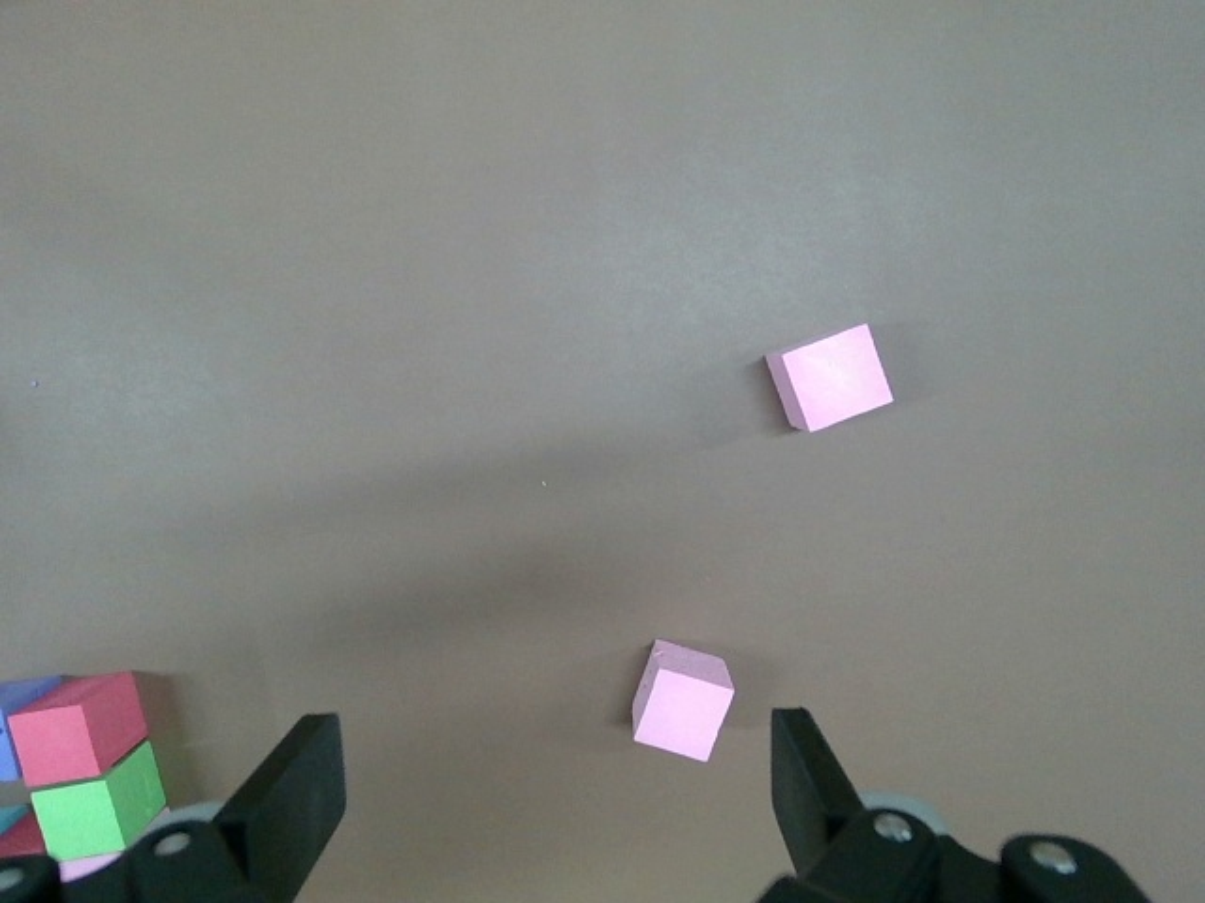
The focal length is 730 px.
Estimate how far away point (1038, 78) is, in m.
0.534
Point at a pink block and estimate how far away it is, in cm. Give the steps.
Location: (831, 380)
Opposite edges: (817, 342), (843, 418)
Span in pixels = sqrt((843 - 817)^2 + (418 - 342)^2) = 80 px
Actual span ≈ 5.7 cm
Distance = focal length * actual span / span in pixels = 730 * 5.7 / 80 = 52.0 cm
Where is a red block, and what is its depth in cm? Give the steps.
Location: (72, 734)
Opposite edges: (66, 684), (92, 776)
Span in pixels = sqrt((92 - 66)^2 + (776 - 684)^2) = 96 px
Actual span ≈ 7.9 cm
Distance = focal length * actual span / span in pixels = 730 * 7.9 / 96 = 60.1 cm
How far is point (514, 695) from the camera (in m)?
0.608
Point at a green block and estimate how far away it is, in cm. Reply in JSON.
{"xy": [95, 817], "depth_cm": 57.2}
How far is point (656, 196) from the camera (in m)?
0.552
